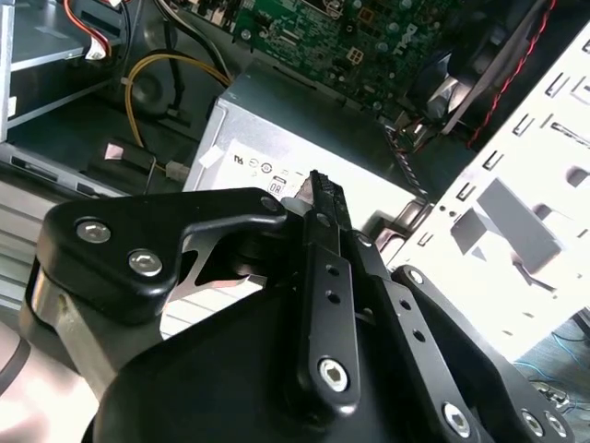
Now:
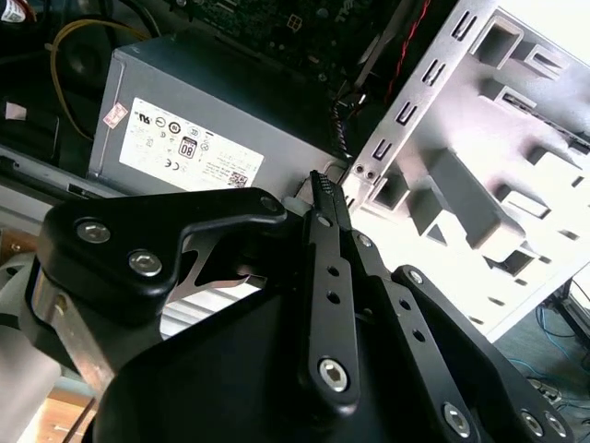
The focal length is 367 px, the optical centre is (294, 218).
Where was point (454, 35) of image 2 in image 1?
[547, 93]
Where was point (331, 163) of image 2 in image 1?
[411, 201]
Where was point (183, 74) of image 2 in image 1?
[276, 117]
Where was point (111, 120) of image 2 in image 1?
[206, 160]
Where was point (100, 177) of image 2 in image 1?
hidden
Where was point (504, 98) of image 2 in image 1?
[552, 126]
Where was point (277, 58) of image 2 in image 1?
[334, 88]
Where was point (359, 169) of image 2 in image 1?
[442, 208]
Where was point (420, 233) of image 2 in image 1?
[464, 253]
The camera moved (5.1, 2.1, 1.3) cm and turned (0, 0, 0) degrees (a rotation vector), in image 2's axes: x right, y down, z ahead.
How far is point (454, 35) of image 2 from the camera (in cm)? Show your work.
Same point in image 1: (547, 93)
Lens distortion: small
Corrected for the turn = (547, 93) rotated by (0, 0, 0) degrees = (547, 93)
Parallax in x = 547 − 454 = 93 px
Pixels from centre = 547 − 294 = 253 px
Depth = (focal length × move right − pixels from centre × move ahead) / parallax = (367 × 5.1 − 253 × 1.3) / 93 = (1871.7 − 328.9) / 93 = 1542.8 / 93 = 16.6 cm
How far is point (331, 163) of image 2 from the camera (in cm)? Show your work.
Same point in image 1: (411, 201)
Lens distortion: small
Corrected for the turn = (411, 201) rotated by (0, 0, 0) degrees = (411, 201)
Parallax in x = 411 − 331 = 80 px
Pixels from centre = 411 − 294 = 117 px
Depth = (focal length × move right − pixels from centre × move ahead) / parallax = (367 × 5.1 − 117 × 1.3) / 80 = (1871.7 − 152.1) / 80 = 1719.6 / 80 = 21.5 cm
